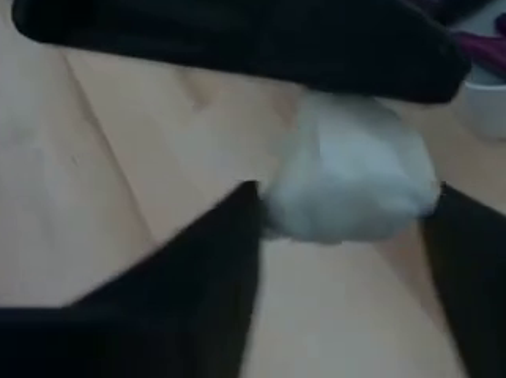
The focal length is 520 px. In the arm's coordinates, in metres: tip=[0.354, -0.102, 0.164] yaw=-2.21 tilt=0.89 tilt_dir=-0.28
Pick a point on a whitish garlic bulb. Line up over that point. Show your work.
Whitish garlic bulb: pixel (353, 189)
Where the gripper would land: (349, 203)
Offset right in the picture ≈ 0.006 m
Offset up in the picture ≈ -0.003 m
Picture right, in the arm's axes = (cos(yaw), sin(yaw)) = (cos(-2.21), sin(-2.21)) = (-0.597, -0.803)
Picture up, in the arm's axes = (-sin(yaw), cos(yaw)) = (0.803, -0.597)
Move = offset right * picture right + offset up * picture up = 0.006 * (-0.597, -0.803) + (-0.003) * (0.803, -0.597) = (-0.006, -0.003) m
Goal = tip + move = (0.354, -0.102) + (-0.006, -0.003) = (0.348, -0.105) m
Distance to move = sqrt((-0.006)^2 + (-0.003)^2) = 0.007 m
Lined up already (within 0.02 m)? 0.007 < 0.02, so yes
